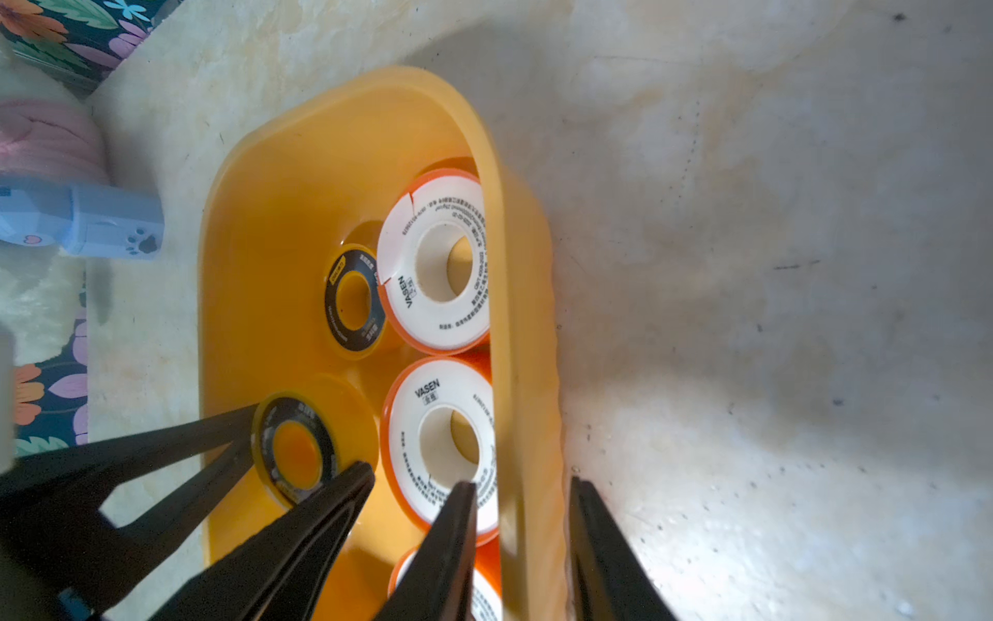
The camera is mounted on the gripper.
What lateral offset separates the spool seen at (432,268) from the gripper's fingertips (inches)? 1.4 inches to the left.
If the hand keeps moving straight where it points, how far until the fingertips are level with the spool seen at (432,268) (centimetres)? 8.1 centimetres.
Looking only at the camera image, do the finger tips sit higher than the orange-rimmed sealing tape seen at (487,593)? Yes.
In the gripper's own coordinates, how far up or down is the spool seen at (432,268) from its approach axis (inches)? 1.3 inches up.
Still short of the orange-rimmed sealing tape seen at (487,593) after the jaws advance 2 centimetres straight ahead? No.
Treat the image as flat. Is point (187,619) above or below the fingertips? Below.
